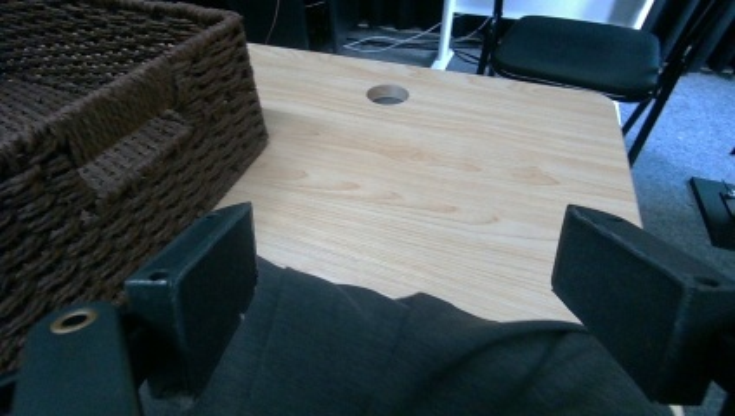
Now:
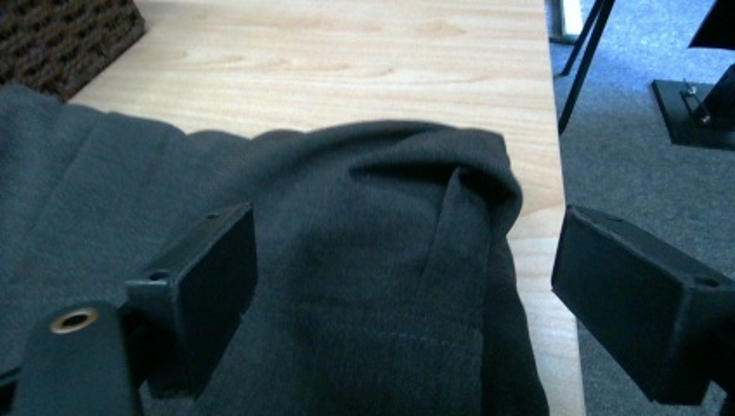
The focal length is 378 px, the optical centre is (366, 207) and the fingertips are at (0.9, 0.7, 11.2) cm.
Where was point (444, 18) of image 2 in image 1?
[537, 164]
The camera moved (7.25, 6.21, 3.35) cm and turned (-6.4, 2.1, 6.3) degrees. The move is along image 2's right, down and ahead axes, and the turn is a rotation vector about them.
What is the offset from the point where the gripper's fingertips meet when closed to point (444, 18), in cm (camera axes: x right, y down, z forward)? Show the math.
In image 1: (537, 164)
Lens distortion: small
Without the rotation = (537, 164) rotated by (6.4, -2.1, -6.3) degrees = (516, 104)
Shift in y = 104 - 18 = 86 px
Pixels from centre = 104 - 207 = -103 px
Depth = (focal length * move down - pixels from centre * move ahead) / shift = (378 * 6.21 - (-103) * 3.35) / 86 = (2347.38 - (-345.05)) / 86 = 2692.43 / 86 = 31.3 cm
Right of the camera: about 6.5 cm
Down from the camera: about -15.8 cm
From the fingertips = (right, down, depth) - fingertips = (6.5, -15.8, 31.3) - (0.9, 0.7, 11.2) = (5.6, -16.5, 20.1) cm
Would the fingertips close on that exact spot? no
